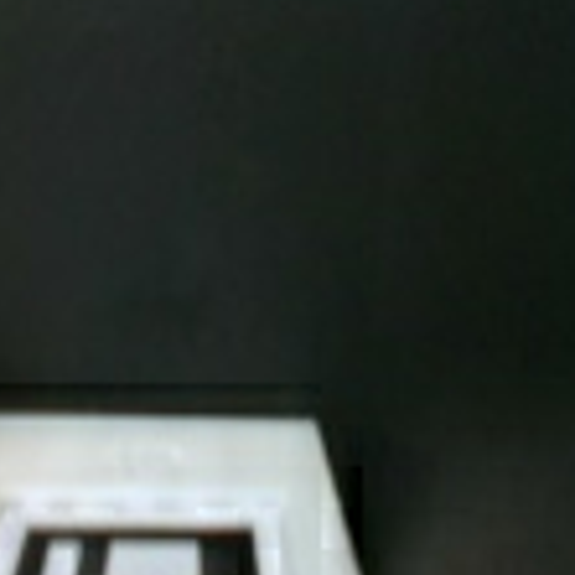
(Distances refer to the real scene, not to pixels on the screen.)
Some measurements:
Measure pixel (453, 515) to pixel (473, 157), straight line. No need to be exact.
approx. 2 centimeters
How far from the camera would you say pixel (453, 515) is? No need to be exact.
approx. 9 centimeters
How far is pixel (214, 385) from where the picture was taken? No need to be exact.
approx. 9 centimeters
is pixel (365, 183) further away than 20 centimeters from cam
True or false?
false
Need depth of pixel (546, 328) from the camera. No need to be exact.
approx. 9 centimeters
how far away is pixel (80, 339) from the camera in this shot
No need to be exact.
approx. 9 centimeters
